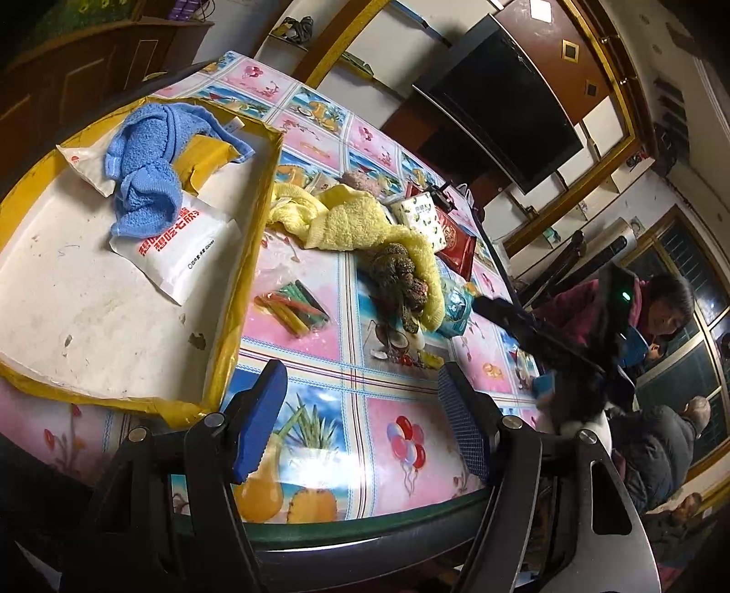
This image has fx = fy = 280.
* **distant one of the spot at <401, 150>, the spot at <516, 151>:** The spot at <516, 151>
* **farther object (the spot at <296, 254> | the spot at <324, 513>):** The spot at <296, 254>
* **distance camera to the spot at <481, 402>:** 0.086 metres
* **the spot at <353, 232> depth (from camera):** 0.252 metres
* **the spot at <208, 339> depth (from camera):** 0.146 metres
